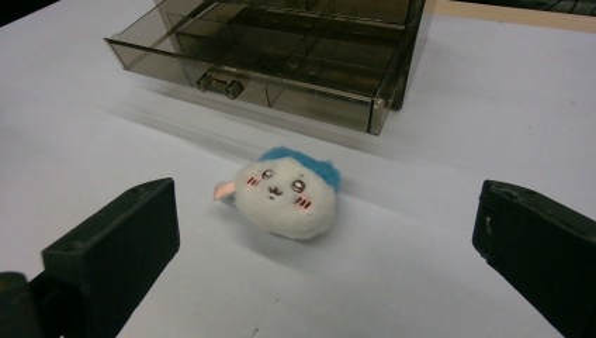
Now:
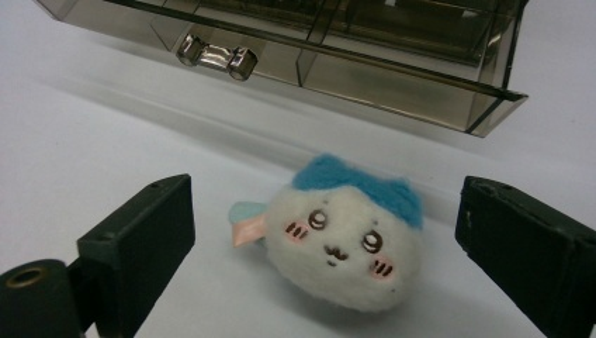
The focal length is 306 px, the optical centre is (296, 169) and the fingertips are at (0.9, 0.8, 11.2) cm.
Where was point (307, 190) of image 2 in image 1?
[264, 161]
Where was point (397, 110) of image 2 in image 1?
[327, 120]
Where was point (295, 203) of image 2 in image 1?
[255, 167]
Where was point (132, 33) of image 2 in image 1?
[172, 76]
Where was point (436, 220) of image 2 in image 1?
[357, 198]
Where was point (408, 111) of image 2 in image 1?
[333, 121]
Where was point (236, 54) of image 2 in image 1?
[231, 83]
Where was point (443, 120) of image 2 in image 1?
[352, 124]
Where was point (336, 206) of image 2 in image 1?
[279, 166]
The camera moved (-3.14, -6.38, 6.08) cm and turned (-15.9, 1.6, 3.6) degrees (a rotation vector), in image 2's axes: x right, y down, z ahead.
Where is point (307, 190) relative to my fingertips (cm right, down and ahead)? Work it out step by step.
In image 1: (264, 161)
Lens distortion: small
Corrected for the turn = (264, 161) rotated by (15.9, -1.6, -3.6) degrees = (250, 75)
Disparity in y = 75 - 190 = -115 px
Pixels from centre = 75 - 169 = -94 px
Depth = (focal length * move down - pixels from centre * move ahead) / disparity = (306 * (-6.38) - (-94) * 6.08) / (-115) = (-1952.28 - (-571.52)) / (-115) = -1380.76 / (-115) = 12.0 cm
Right of the camera = (x - centre x) * depth / focal length = (307 - 296) * 12.0 / 306 = 0.4 cm
Down from the camera = (y - centre y) * depth / focal length = (190 - 169) * 12.0 / 306 = 0.8 cm
Offset = (right, down, depth) - fingertips = (0.4, 0.8, 12.0) - (0.9, 0.8, 11.2) = (-0.5, 0.0, 0.8) cm
Would closing now pinch that exact spot? maybe
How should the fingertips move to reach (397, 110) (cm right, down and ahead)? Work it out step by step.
In image 1: (327, 120)
Lens distortion: small
Corrected for the turn = (327, 120) rotated by (15.9, -1.6, -3.6) degrees = (314, 25)
Disparity in y = 25 - 110 = -85 px
Pixels from centre = 25 - 169 = -144 px
Depth = (focal length * move down - pixels from centre * move ahead) / disparity = (306 * (-6.38) - (-144) * 6.08) / (-85) = (-1952.28 - (-875.52)) / (-85) = -1076.76 / (-85) = 12.7 cm
Right of the camera = (x - centre x) * depth / focal length = (397 - 296) * 12.7 / 306 = 4.2 cm
Down from the camera = (y - centre y) * depth / focal length = (110 - 169) * 12.7 / 306 = -2.4 cm
Offset = (right, down, depth) - fingertips = (4.2, -2.4, 12.7) - (0.9, 0.8, 11.2) = (3.3, -3.2, 1.5) cm
Would closing now pinch that exact spot? no
